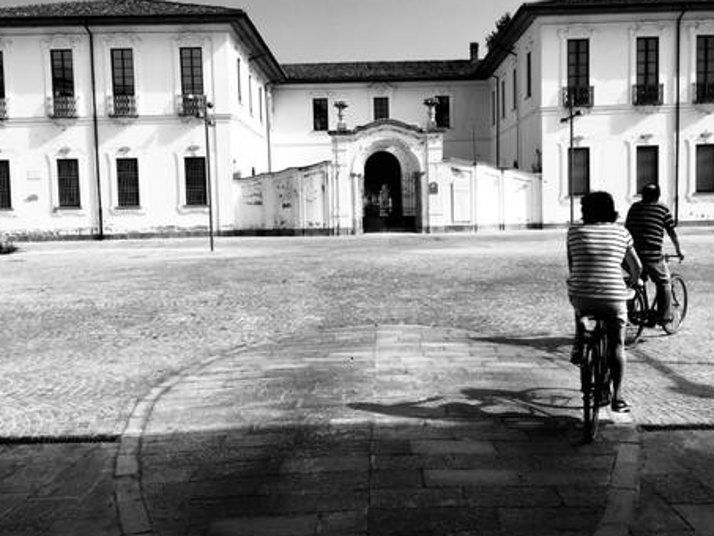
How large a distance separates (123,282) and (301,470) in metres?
11.3

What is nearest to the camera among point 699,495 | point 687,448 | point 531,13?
point 699,495

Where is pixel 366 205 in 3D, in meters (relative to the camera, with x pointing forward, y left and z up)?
(37.14, -0.47, 3.07)

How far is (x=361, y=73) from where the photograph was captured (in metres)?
43.0

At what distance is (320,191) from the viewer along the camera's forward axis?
33.5 metres

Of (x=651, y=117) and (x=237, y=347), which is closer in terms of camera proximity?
(x=237, y=347)

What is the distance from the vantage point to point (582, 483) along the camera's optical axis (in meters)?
4.08

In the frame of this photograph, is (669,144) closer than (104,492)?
No

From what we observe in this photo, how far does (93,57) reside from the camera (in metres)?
33.4

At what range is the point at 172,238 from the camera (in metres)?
33.4

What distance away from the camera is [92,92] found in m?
33.5

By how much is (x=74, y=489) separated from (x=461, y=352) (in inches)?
162

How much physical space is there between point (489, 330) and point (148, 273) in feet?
32.7

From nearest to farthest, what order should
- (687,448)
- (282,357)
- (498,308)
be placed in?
(687,448) < (282,357) < (498,308)

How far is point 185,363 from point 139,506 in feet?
11.7

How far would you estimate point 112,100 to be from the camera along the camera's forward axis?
33.4 meters

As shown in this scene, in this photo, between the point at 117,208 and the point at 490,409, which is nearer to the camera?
the point at 490,409

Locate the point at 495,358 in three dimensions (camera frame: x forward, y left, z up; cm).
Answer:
(714, -132, -86)

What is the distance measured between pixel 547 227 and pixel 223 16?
56.0 feet

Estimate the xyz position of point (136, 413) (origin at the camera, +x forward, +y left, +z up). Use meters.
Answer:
(5.59, 1.61, -1.07)

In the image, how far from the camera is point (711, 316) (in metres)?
9.47

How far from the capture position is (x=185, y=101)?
1311 inches

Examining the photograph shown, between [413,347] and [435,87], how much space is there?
1493 inches
